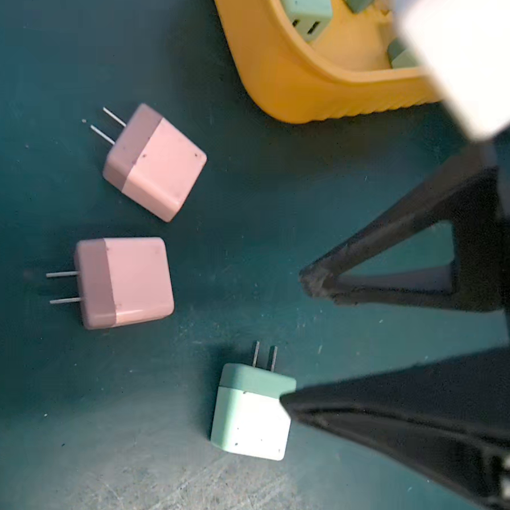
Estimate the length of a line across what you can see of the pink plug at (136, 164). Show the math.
Physical size ≈ 4.4 cm
Opposite edges: (119, 189), (168, 121)
Size in the image = √((168 − 119)² + (189 − 121)²) = 84 px
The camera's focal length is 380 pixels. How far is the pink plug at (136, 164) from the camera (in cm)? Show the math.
Distance from the camera = focal length × physical size ÷ size in the image = 380 × 4.4 ÷ 84 = 19.9 cm
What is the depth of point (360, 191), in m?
0.287
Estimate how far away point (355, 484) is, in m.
0.257
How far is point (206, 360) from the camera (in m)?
0.228
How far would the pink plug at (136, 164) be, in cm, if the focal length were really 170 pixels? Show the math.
Distance from the camera = focal length × physical size ÷ size in the image = 170 × 4.4 ÷ 84 = 8.9 cm
